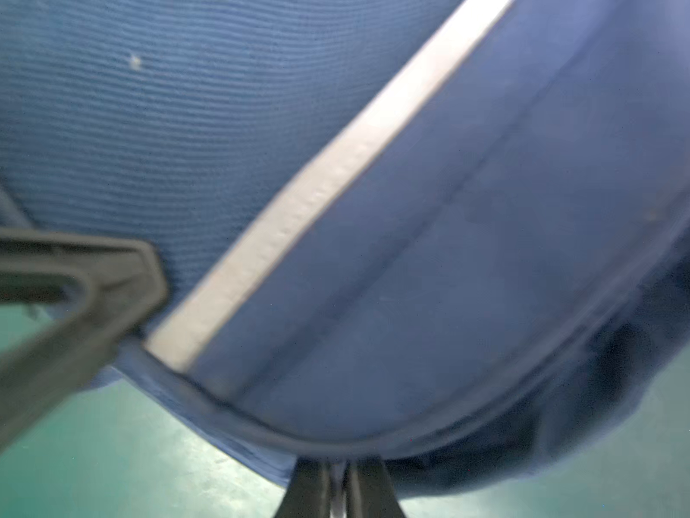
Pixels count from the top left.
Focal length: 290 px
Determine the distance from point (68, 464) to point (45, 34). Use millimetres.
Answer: Straight line: 220 mm.
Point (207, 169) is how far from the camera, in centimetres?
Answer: About 6.6 cm from the camera.
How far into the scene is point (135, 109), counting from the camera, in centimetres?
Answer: Approximately 6.2 cm.
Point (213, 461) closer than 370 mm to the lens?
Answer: Yes
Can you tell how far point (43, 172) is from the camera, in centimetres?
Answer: Roughly 5.8 cm from the viewpoint.
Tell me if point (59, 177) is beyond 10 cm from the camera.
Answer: No
